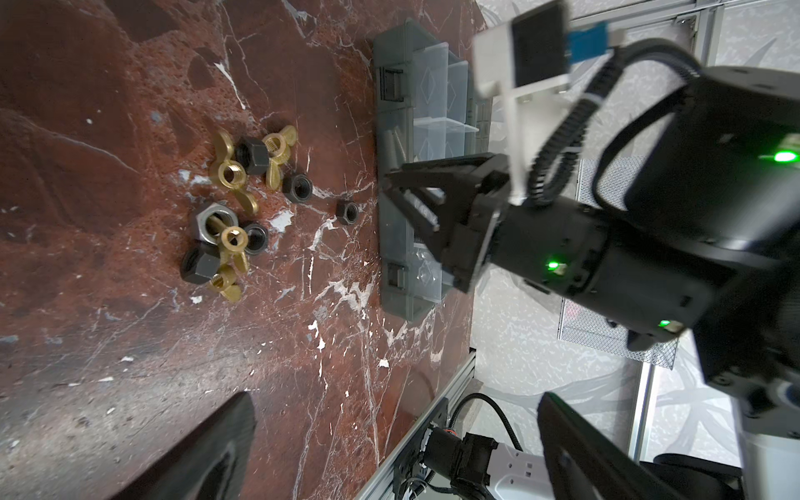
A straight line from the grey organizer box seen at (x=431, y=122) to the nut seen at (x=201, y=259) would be 27.2 centimeters long.
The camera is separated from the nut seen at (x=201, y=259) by 16.2 centimeters.
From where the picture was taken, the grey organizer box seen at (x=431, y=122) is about 33.2 centimeters away.
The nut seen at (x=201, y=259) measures 2.3 centimeters across.
